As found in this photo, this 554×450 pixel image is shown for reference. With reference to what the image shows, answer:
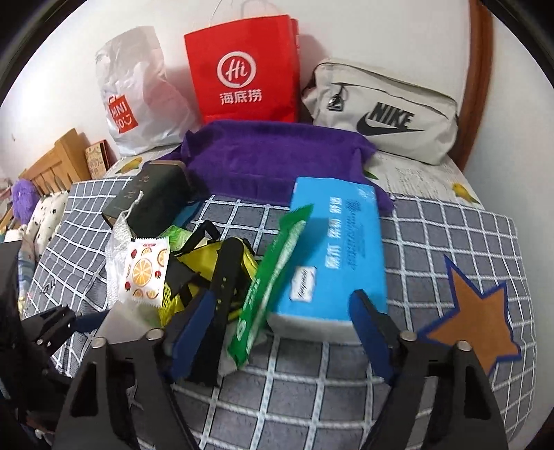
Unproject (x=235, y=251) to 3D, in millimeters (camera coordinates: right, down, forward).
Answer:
(-40, 14, 183)

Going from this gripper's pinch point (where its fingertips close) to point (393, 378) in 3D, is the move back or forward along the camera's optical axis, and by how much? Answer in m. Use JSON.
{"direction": "back", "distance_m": 0.075}

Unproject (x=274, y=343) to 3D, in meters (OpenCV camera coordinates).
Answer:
(-0.006, 0.094, 0.169)

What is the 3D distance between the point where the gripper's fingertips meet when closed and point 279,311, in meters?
0.016

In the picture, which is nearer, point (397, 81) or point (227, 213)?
point (227, 213)

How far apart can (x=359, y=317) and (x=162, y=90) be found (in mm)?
539

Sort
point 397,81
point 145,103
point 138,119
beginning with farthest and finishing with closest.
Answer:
point 138,119, point 145,103, point 397,81

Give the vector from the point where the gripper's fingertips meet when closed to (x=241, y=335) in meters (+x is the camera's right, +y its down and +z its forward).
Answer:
(-0.032, 0.040, 0.019)

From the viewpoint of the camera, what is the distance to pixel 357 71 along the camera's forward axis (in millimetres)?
312

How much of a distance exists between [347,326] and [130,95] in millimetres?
547

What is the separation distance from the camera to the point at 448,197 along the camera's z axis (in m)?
0.289

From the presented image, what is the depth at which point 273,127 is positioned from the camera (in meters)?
0.405

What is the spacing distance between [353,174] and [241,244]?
197mm

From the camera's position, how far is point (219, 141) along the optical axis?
0.419 m

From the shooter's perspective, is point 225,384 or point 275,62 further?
point 275,62

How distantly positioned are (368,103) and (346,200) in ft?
0.915

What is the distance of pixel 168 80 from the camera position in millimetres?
442

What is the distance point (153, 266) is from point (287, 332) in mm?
129

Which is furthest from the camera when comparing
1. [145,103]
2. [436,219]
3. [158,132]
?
[158,132]

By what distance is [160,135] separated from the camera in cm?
40.8

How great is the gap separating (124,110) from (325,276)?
526 mm

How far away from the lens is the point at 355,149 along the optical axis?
321mm

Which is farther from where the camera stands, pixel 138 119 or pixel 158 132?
pixel 158 132

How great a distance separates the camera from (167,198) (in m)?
0.250

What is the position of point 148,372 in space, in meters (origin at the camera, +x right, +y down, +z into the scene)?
(-0.045, 0.047, 0.051)

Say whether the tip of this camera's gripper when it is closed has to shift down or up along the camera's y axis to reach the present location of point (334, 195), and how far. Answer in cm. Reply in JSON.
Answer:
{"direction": "up", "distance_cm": 7.6}

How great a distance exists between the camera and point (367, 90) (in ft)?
1.053
